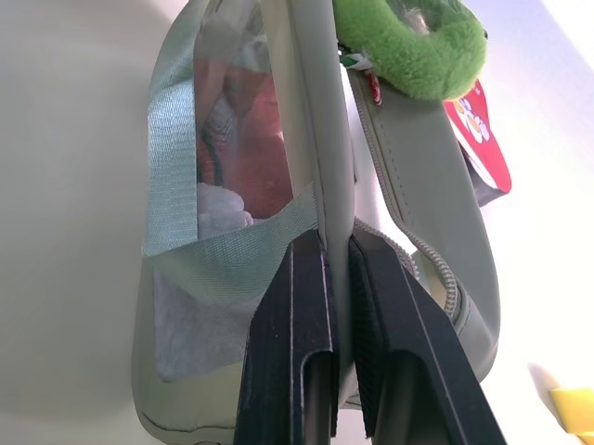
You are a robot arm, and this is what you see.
I want to know how far the spot at pixel [393, 169] is from the camera.
A: 9 centimetres
B: 14 centimetres
-> B: 14 centimetres
In terms of distance from the camera, by what margin does the spot at pixel [202, 261] exceed the spot at pixel [368, 318]?
A: 3 centimetres
B: 6 centimetres
-> B: 6 centimetres
How much distance separates the camera from the spot at pixel [293, 163]?
A: 110 centimetres
B: 10 centimetres
C: 50 centimetres
D: 23 centimetres
-> B: 10 centimetres
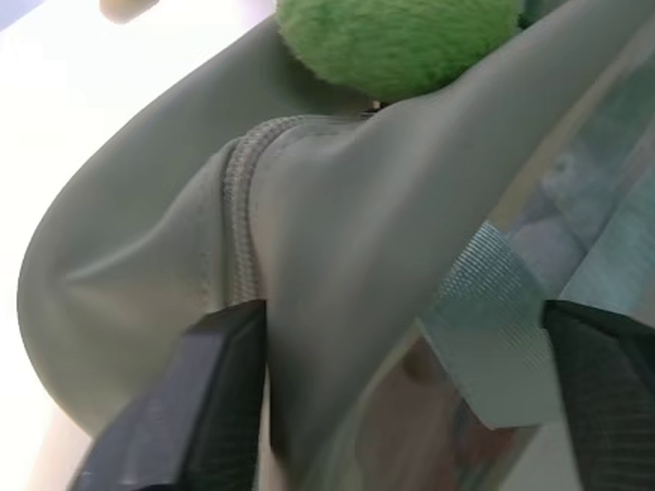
I want to know how far the spot at pixel [388, 284] is from the camera.
A: 8 centimetres
B: 73 centimetres
C: 17 centimetres
D: 36 centimetres
-> A: 8 centimetres
In terms of distance from the camera, by what margin does the spot at pixel [131, 83] exceed the spot at pixel [585, 479]?
A: 35 centimetres
B: 23 centimetres
-> A: 35 centimetres
How much distance separates the camera from the spot at pixel [329, 430]?
A: 37 centimetres
B: 9 centimetres
C: 18 centimetres
-> B: 9 centimetres
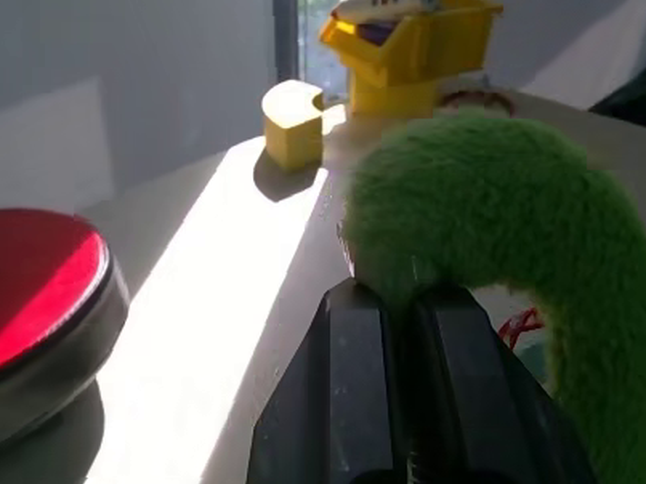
I want to know how far the spot at pixel [5, 130] is from the camera.
A: 67 centimetres
B: 138 centimetres
C: 580 centimetres
D: 283 centimetres
-> A: 67 centimetres
How much distance separates the camera from the spot at pixel [491, 169]?
A: 5 centimetres
B: 9 centimetres
-> B: 9 centimetres
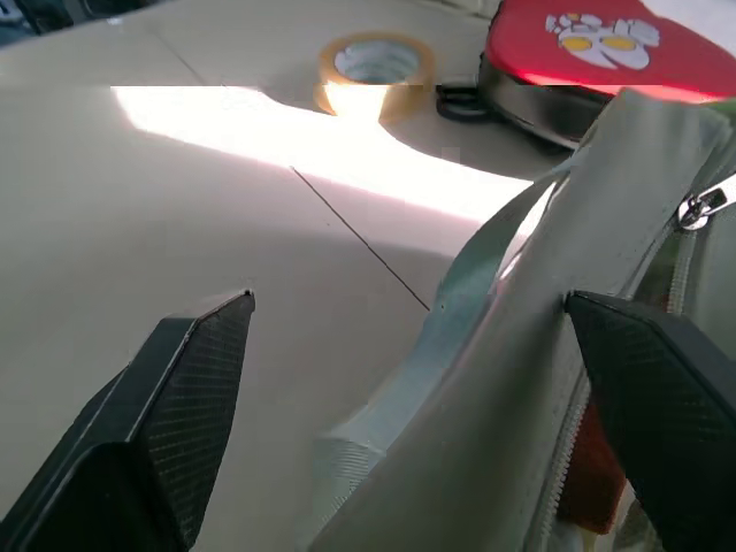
I want to know how far the spot at pixel [231, 386] is from the camera.
A: 15 centimetres
B: 26 centimetres
C: 5 centimetres
D: 9 centimetres
-> D: 9 centimetres
How much distance separates the camera from the spot at pixel [155, 392]?
A: 6 centimetres
B: 4 centimetres
C: 9 centimetres
-> A: 6 centimetres
